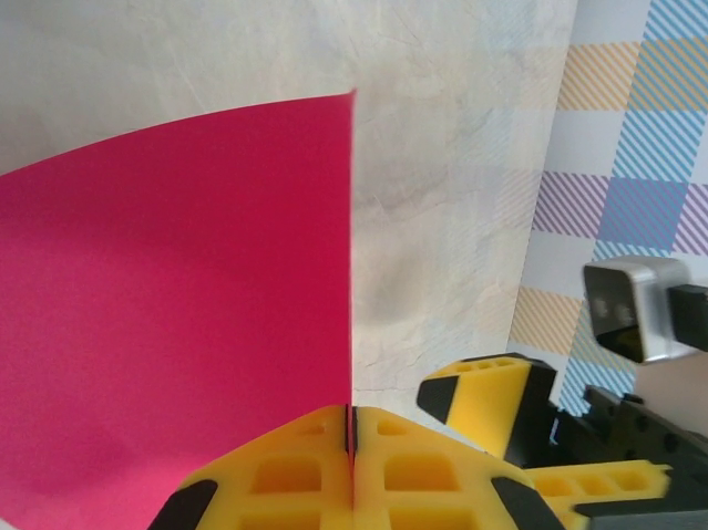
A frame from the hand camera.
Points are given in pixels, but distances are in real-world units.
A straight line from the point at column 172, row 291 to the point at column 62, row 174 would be 2.0 inches long.
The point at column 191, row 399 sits 6.4 inches from the camera.
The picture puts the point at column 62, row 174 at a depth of 4.6 inches.
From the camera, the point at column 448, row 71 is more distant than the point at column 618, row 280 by 4.4 inches.
